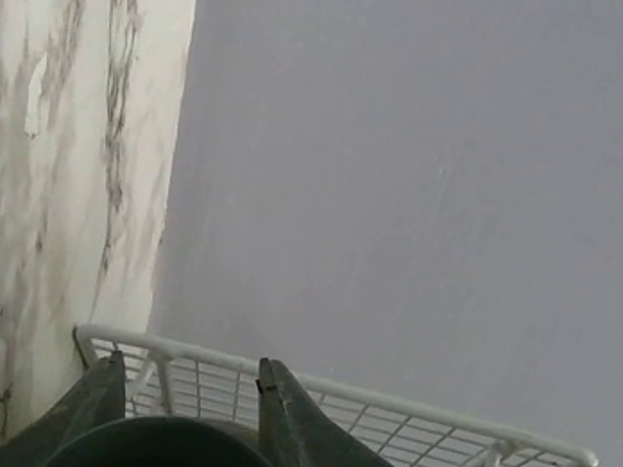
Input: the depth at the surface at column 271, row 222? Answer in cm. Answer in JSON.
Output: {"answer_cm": 31.3}
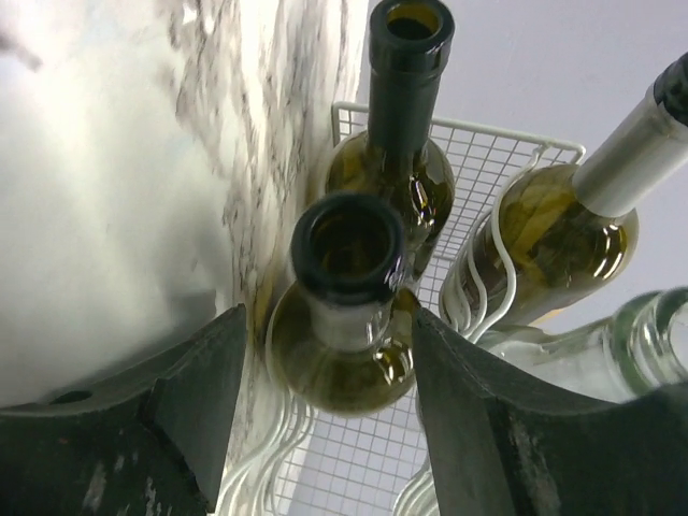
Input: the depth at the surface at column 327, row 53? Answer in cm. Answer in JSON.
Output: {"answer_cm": 21.5}
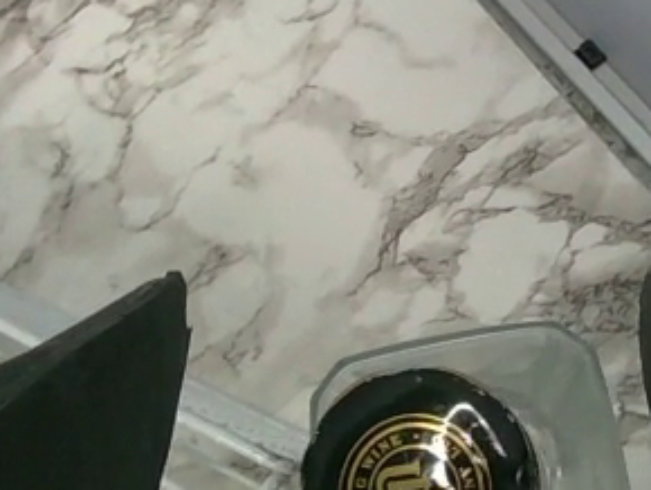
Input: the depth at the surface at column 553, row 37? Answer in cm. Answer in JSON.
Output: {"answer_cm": 43.7}
